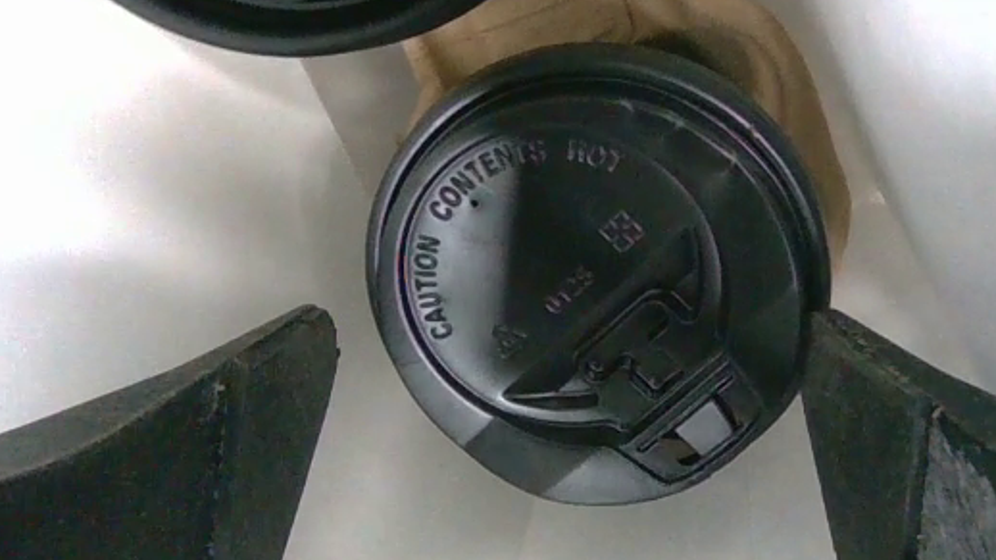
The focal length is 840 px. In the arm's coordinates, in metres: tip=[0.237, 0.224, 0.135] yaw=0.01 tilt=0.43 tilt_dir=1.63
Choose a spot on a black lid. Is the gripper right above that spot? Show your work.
Black lid: pixel (600, 266)
Spot straight below the gripper: (561, 324)
Error right in the image ≈ 0.007 m
Error up in the image ≈ 0.011 m
Image right, in the arm's axes = (cos(yaw), sin(yaw)) = (cos(0.01), sin(0.01)) = (1.000, 0.010)
Image up, in the arm's axes = (-sin(yaw), cos(yaw)) = (-0.010, 1.000)
Move = error right × image right + error up × image up = 0.007 × (1.000, 0.010) + 0.011 × (-0.010, 1.000) = (0.007, 0.011) m
Target = tip + move = (0.237, 0.224) + (0.007, 0.011) = (0.244, 0.235) m
Length of the move = √(0.007² + 0.011²) = 0.013 m
Lined up (within 0.02 m)? 0.013 < 0.02, so yes
